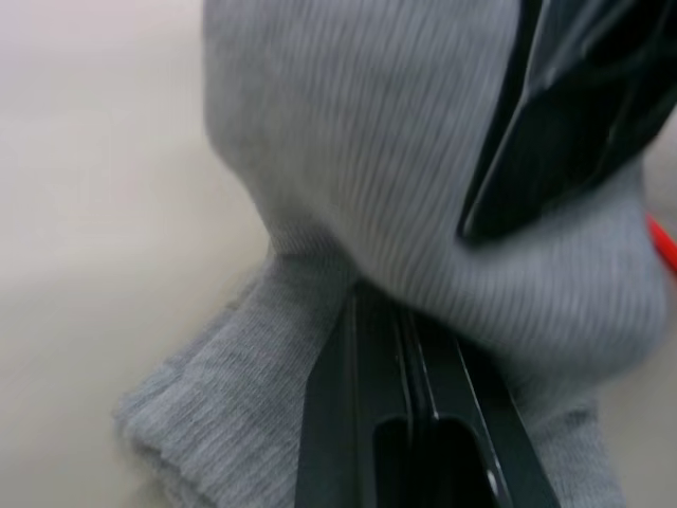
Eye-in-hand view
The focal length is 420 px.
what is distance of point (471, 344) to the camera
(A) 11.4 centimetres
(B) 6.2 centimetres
B
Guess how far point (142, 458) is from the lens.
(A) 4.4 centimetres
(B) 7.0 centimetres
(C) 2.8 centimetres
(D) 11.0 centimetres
B
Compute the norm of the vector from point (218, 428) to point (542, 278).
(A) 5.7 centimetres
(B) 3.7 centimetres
A
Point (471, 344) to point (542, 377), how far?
1.3 centimetres
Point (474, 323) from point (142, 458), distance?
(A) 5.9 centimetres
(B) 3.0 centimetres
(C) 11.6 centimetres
A
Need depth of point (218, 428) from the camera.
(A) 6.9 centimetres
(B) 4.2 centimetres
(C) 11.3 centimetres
A
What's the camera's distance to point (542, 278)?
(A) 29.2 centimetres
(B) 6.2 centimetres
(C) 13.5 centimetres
B
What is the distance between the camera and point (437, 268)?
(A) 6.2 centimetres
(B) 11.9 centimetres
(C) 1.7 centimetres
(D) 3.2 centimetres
A
